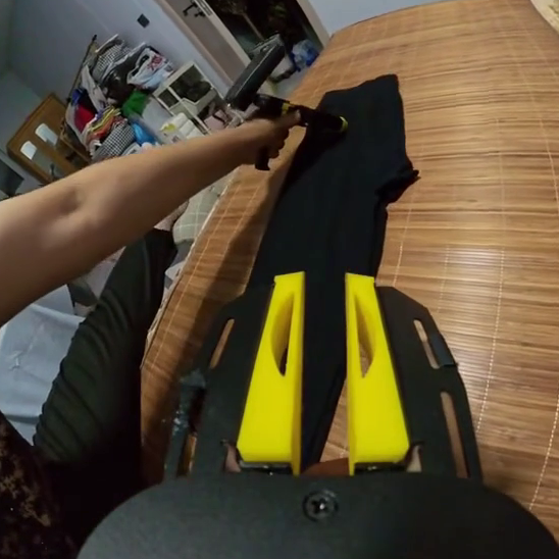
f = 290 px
[request] distance camera the surface at (178, 352)
[m] Leave out the unit.
[reply] 0.807
[request] For this image, determine the depth of the surface at (197, 80). [m] Leave out the unit.
[reply] 3.376
[request] The surface at (379, 107) and the surface at (320, 101): how much farther off is the second one, in m? Leave out the unit.
[reply] 0.258
[request] Depth of the surface at (318, 457) from the viewer, in m? Leave out the unit.
[reply] 0.439
[request] Between the surface at (421, 198) and the surface at (366, 37), which is nearer the lens?
[reply] surface at (421, 198)
[request] I'd like to know the distance between the surface at (318, 457) and the surface at (421, 198). [m] Leave out the unit.
[reply] 0.565
